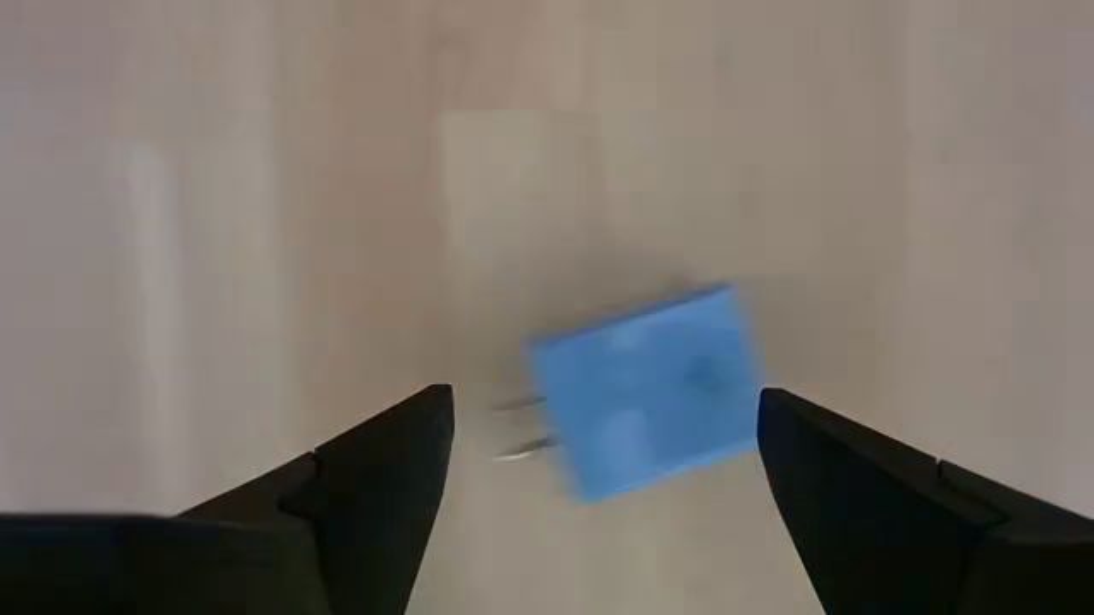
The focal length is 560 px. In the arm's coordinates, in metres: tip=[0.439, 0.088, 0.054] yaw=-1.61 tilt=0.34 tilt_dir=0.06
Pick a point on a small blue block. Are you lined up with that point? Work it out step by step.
Small blue block: pixel (646, 392)
Spot straight below the gripper: (596, 384)
Offset right in the picture: about 0.013 m
Offset up in the picture: about -0.001 m
Picture right, in the arm's axes = (cos(yaw), sin(yaw)) = (cos(-1.61), sin(-1.61)) = (-0.039, -0.999)
Picture up, in the arm's axes = (-sin(yaw), cos(yaw)) = (0.999, -0.039)
Move = offset right * picture right + offset up * picture up = 0.013 * (-0.039, -0.999) + (-0.001) * (0.999, -0.039) = (-0.002, -0.013) m
Target = tip + move = (0.439, 0.088) + (-0.002, -0.013) = (0.437, 0.075) m
Distance to move = sqrt((-0.002)^2 + (-0.013)^2) = 0.013 m
Lined up (within 0.02 m)? 0.013 < 0.02, so yes
